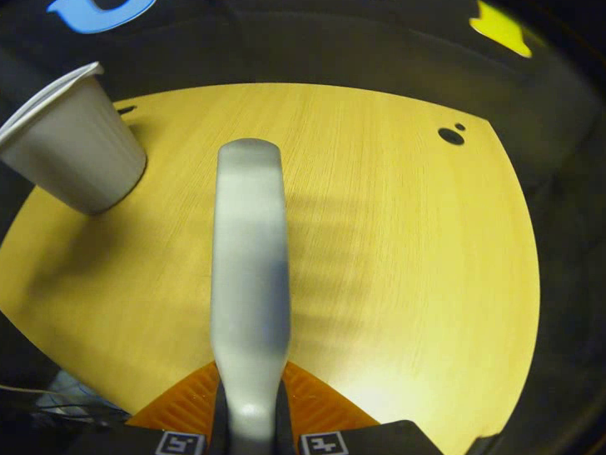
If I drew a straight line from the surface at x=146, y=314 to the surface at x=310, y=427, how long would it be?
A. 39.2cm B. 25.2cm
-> B. 25.2cm
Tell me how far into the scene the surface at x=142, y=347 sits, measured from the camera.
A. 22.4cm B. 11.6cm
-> A. 22.4cm
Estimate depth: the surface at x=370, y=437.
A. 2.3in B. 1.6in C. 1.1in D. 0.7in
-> A. 2.3in
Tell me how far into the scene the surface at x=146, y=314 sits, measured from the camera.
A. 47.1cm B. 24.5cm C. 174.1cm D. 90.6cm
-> B. 24.5cm
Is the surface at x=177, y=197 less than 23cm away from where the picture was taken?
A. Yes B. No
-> B. No
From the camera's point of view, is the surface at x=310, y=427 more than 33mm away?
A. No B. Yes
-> B. Yes
